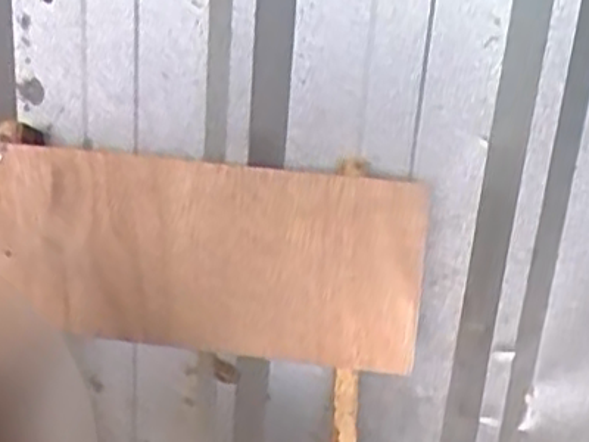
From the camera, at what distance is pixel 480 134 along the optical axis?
0.70 meters

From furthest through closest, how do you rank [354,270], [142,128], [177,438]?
1. [177,438]
2. [142,128]
3. [354,270]

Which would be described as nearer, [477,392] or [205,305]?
[205,305]

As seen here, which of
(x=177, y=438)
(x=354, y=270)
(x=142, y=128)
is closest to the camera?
(x=354, y=270)

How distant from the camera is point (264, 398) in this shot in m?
0.81

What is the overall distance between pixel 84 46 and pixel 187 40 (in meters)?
0.09

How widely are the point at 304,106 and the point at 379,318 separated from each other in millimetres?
195

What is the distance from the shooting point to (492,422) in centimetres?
76.5

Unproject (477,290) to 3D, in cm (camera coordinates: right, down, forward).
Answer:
(16.1, 6.2, 73.3)

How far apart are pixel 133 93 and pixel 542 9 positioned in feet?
1.15

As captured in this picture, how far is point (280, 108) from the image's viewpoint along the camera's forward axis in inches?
27.97

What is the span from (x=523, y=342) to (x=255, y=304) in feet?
0.81

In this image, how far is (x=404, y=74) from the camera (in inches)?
28.24

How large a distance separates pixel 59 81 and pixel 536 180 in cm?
42.0

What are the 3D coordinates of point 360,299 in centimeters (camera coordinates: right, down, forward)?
(5.3, 6.4, 67.3)

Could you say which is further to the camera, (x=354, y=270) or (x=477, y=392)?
(x=477, y=392)

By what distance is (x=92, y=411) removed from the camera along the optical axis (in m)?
0.85

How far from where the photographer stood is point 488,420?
765 mm

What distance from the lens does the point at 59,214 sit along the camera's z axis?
702mm

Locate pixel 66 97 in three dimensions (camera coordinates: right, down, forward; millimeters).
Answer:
(-204, -110, 747)

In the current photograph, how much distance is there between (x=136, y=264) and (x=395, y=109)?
0.848ft

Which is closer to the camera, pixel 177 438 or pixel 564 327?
pixel 564 327

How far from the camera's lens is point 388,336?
66.9cm
